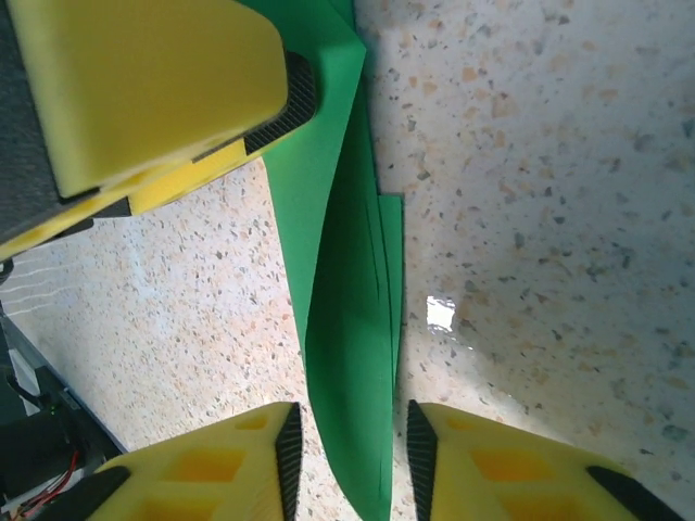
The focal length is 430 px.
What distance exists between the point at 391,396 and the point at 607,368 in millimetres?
56

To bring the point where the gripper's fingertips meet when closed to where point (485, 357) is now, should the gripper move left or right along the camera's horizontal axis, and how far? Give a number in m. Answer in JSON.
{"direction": "right", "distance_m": 0.031}

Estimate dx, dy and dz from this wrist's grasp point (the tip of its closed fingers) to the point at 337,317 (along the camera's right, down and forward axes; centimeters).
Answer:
(-0.5, -1.9, 3.0)

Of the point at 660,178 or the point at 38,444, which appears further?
the point at 38,444

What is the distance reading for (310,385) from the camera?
129mm

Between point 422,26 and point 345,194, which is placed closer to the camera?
point 422,26

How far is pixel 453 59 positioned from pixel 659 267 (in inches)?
2.20

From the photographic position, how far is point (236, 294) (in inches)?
6.53

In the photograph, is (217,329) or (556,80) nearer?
(556,80)

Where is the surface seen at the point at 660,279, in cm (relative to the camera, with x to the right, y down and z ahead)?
(5.4, 0.3, 7.3)

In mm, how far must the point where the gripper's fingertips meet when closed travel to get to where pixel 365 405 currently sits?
31

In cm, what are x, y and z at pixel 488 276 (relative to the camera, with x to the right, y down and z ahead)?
(3.1, 0.3, 9.4)

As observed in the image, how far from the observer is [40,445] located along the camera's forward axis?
37.2 cm

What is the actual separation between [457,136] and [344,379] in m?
0.074

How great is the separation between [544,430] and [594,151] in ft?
0.197

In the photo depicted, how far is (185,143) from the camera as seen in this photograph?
65 millimetres

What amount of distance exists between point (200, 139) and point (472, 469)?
0.065 metres

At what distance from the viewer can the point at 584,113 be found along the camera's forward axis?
0.245 ft

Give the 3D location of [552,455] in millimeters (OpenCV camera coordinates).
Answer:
(32, 30, 66)

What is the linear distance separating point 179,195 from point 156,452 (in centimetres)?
8.1

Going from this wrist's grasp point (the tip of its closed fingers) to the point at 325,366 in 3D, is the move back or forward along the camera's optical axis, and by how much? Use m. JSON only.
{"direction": "forward", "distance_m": 0.035}

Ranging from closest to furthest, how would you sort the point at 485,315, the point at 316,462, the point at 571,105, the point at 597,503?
the point at 597,503
the point at 571,105
the point at 485,315
the point at 316,462

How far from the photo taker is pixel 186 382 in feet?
0.718

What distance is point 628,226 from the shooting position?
0.244 feet

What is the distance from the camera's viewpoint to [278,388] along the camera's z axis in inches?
6.38

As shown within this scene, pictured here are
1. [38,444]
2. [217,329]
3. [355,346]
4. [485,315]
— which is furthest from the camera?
[38,444]

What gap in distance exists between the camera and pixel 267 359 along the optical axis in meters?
0.162
